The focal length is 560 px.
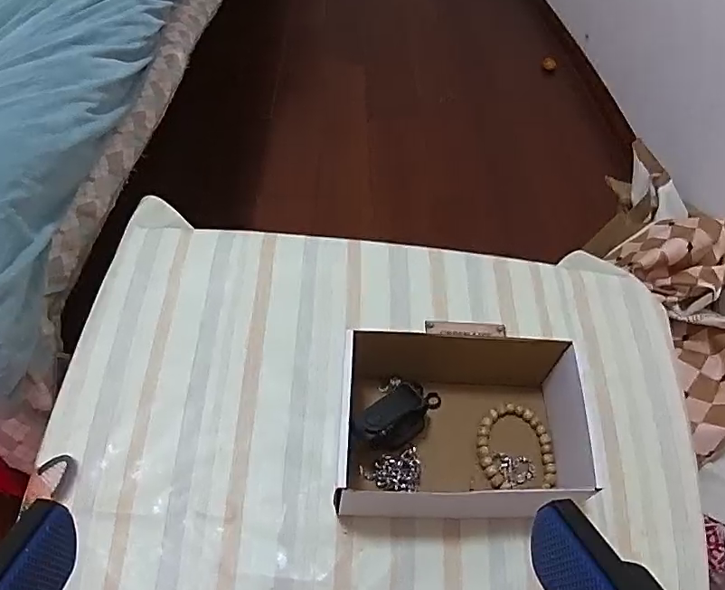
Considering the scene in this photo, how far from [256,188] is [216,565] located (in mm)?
1012

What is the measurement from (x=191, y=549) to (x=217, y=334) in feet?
0.625

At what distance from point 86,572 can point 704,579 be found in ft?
1.671

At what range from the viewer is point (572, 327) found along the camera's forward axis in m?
0.510

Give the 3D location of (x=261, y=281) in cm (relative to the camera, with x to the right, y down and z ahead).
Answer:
(-9.4, -1.3, 51.6)

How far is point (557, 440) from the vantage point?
0.423 m

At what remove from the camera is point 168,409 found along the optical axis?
16.94 inches

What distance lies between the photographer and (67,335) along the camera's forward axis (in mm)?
588

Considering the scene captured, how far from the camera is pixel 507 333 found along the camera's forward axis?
1.642 feet

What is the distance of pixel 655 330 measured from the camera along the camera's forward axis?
517 mm

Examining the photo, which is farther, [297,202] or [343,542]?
[297,202]

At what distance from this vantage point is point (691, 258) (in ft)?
2.680

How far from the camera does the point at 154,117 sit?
737 mm

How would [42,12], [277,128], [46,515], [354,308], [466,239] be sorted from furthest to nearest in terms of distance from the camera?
[277,128], [466,239], [42,12], [354,308], [46,515]

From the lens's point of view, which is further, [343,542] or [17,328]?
[17,328]

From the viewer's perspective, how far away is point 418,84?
1582 mm

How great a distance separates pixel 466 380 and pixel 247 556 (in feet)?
0.744

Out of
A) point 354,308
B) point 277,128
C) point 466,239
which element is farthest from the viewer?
point 277,128

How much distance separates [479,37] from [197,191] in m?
1.212

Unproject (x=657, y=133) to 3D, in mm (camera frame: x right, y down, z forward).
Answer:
(784, -434, 1276)

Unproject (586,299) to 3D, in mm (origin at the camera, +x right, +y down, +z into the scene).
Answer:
(228, 1, 532)

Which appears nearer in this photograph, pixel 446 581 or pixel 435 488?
pixel 446 581

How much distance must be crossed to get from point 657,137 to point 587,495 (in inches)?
49.07
